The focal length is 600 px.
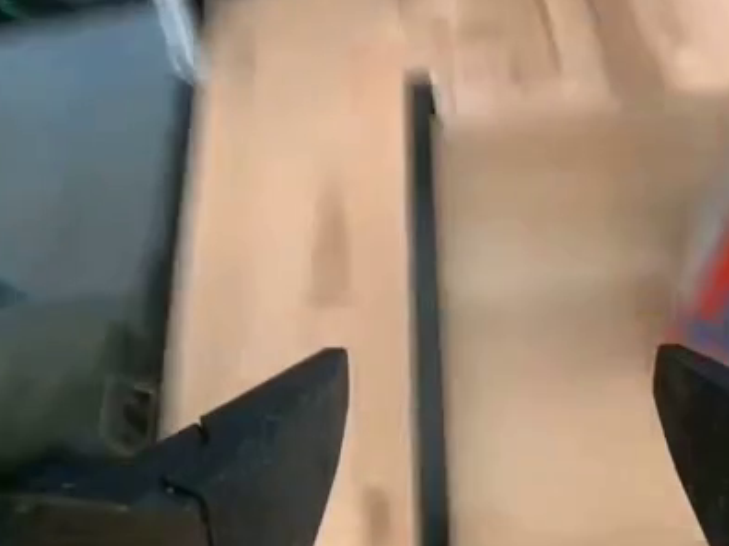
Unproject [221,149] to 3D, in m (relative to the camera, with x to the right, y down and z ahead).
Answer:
(-0.119, -0.105, 0.529)

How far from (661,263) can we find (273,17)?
0.473m

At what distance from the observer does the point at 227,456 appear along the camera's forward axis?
0.069 meters

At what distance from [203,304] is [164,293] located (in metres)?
0.034

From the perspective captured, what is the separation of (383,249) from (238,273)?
0.373 feet

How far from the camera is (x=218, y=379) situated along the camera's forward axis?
0.434 meters

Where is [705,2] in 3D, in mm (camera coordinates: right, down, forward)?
(280, -223, 458)

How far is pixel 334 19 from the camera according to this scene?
56.1cm

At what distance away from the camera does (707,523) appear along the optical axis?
0.083m

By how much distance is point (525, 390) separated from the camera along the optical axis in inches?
8.97

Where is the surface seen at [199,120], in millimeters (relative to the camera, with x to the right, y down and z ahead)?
(-143, -135, 551)

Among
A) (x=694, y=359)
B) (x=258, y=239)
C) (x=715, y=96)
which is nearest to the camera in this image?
(x=694, y=359)

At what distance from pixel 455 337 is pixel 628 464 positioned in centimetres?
8.1

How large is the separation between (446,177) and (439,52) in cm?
27.4

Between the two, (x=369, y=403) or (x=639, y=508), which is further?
(x=369, y=403)

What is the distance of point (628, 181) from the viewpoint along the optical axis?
252mm

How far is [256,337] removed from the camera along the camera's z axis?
0.441 meters

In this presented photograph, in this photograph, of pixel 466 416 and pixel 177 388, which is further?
pixel 177 388

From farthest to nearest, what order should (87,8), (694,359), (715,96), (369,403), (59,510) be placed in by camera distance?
(87,8)
(369,403)
(715,96)
(694,359)
(59,510)

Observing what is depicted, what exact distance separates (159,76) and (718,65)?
1.611 feet

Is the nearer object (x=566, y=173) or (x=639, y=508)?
(x=639, y=508)

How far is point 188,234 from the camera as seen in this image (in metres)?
0.498

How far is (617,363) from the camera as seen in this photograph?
223mm
